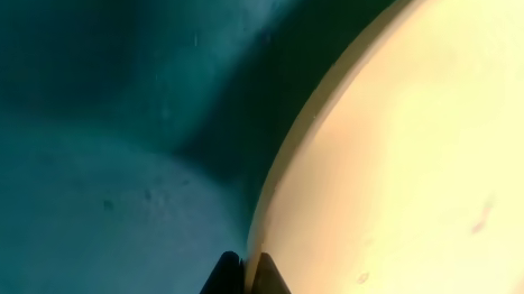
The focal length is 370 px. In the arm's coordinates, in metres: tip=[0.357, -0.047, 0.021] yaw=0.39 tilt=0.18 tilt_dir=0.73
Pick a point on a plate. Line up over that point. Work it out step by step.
Plate: pixel (446, 164)
Spot straight below the gripper: (230, 218)
Gap right in the image: about 0.055 m
Gap up in the image: about 0.025 m
Image right, in the arm's axes = (cos(yaw), sin(yaw)) = (cos(0.39), sin(0.39)) = (0.925, 0.380)
Image up, in the arm's axes = (-sin(yaw), cos(yaw)) = (-0.380, 0.925)
Move = gap right * image right + gap up * image up = 0.055 * (0.925, 0.380) + 0.025 * (-0.380, 0.925) = (0.041, 0.044) m
Goal = tip + move = (0.357, -0.047) + (0.041, 0.044) = (0.398, -0.003) m
Length of the move = sqrt(0.041^2 + 0.044^2) = 0.060 m
Lined up already (within 0.02 m)? 0.060 >= 0.02, so no
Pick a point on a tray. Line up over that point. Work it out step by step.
Tray: pixel (20, 107)
Spot straight below the gripper: (230, 218)
Gap right in the image: about -0.054 m
Gap up in the image: about 0.040 m
Image right, in the arm's axes = (cos(yaw), sin(yaw)) = (cos(0.39), sin(0.39)) = (0.925, 0.380)
Image up, in the arm's axes = (-sin(yaw), cos(yaw)) = (-0.380, 0.925)
Move = gap right * image right + gap up * image up = -0.054 * (0.925, 0.380) + 0.040 * (-0.380, 0.925) = (-0.065, 0.016) m
Goal = tip + move = (0.357, -0.047) + (-0.065, 0.016) = (0.292, -0.031) m
Length of the move = sqrt((-0.065)^2 + 0.016^2) = 0.067 m
Lined up already (within 0.02 m)? 0.067 >= 0.02, so no
